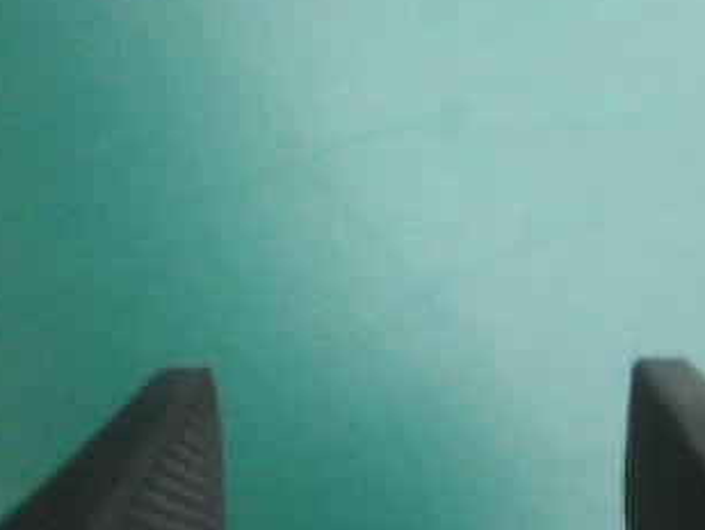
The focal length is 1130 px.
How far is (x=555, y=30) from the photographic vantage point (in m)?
0.33

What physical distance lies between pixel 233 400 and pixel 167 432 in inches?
8.45

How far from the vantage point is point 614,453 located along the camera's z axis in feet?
1.01

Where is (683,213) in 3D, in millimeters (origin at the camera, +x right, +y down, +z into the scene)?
(94, -15, 318)

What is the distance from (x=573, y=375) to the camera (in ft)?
1.02

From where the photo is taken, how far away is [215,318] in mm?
319

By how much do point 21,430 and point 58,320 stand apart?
30 millimetres

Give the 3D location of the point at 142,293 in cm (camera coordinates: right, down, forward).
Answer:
(-5.8, 0.8, 32.1)

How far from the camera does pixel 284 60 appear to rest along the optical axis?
1.083 feet

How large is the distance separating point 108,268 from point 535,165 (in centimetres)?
12.4

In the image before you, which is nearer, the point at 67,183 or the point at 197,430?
the point at 197,430

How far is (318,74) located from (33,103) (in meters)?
0.08

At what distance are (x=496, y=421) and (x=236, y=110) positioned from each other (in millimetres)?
115

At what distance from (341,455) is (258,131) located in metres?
0.09

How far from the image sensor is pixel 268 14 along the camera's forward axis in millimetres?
333

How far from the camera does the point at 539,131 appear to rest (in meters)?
0.32

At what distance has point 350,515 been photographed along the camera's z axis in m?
0.31

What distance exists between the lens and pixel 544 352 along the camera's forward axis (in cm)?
31.4

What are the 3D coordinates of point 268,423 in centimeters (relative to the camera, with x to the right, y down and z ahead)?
(-2.3, 4.3, 31.4)
